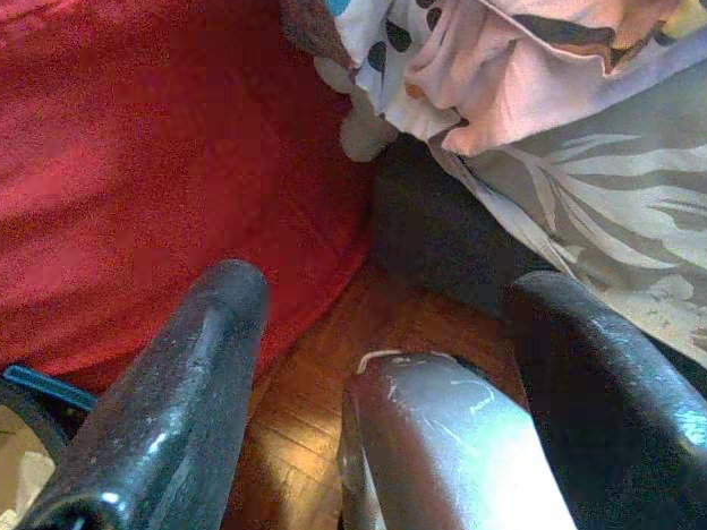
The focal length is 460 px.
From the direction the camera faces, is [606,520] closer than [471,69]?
Yes

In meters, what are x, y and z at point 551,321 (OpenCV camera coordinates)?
(0.036, 0.010, 0.083)

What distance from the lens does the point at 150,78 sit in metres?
0.270

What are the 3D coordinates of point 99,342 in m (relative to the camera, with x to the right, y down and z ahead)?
(-0.190, 0.058, 0.337)

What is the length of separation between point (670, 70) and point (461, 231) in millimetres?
227

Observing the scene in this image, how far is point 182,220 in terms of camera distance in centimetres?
34.6

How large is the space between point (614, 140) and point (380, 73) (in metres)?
0.148

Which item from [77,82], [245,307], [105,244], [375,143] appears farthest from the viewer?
[375,143]

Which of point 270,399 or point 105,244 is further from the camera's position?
point 270,399

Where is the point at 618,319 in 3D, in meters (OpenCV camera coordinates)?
(0.044, 0.009, 0.075)

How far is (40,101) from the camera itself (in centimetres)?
22.2

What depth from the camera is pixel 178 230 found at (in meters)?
0.346

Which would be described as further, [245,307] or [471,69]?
[471,69]

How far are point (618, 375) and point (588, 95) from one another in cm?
19.2

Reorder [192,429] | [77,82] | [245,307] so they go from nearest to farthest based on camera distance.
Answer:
[192,429] → [245,307] → [77,82]

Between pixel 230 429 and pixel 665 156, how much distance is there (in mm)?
290

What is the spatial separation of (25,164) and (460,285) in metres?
0.423

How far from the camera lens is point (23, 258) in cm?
26.0

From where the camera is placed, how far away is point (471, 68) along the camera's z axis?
0.238m

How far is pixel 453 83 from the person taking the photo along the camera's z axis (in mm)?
254

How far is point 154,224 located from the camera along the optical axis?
0.326 meters

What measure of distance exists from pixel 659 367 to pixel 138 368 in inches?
2.90

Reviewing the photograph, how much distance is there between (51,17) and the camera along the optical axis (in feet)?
0.654
